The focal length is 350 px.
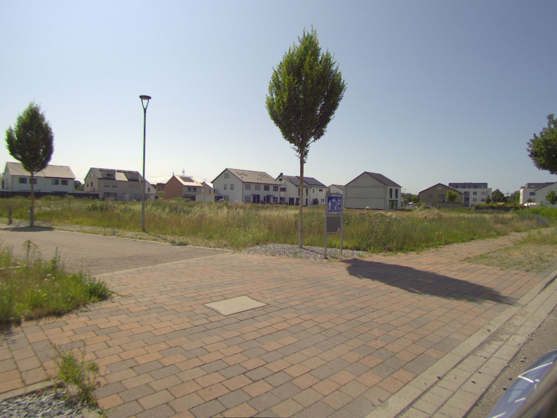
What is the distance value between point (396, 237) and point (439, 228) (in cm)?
349

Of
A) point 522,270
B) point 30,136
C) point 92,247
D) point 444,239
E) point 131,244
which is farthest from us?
point 30,136

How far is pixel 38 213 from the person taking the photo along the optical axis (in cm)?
1911

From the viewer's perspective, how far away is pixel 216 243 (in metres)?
10.8

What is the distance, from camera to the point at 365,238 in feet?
35.4

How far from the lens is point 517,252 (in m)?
11.2

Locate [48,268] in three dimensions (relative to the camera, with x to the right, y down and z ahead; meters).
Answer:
(-3.88, 0.97, 5.56)

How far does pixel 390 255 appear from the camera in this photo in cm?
939

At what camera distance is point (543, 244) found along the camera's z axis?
14.0 m

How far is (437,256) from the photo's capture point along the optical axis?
31.7 ft

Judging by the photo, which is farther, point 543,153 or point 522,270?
point 543,153

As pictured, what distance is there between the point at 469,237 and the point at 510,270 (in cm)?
676

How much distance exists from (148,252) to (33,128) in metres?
12.7

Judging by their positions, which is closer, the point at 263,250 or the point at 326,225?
the point at 326,225

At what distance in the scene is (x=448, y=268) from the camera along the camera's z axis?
8054 mm

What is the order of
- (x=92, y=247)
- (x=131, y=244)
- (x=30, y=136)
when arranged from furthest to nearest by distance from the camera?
1. (x=30, y=136)
2. (x=131, y=244)
3. (x=92, y=247)

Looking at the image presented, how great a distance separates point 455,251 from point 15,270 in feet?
35.6

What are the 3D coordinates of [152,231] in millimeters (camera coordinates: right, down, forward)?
(-5221, 907, 13951)

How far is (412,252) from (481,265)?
1.76 m

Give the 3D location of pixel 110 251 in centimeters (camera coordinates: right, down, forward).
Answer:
(-421, 103, 838)

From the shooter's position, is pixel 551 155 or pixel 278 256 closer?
pixel 278 256

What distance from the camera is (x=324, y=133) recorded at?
9901mm

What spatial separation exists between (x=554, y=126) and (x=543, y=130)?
41 centimetres
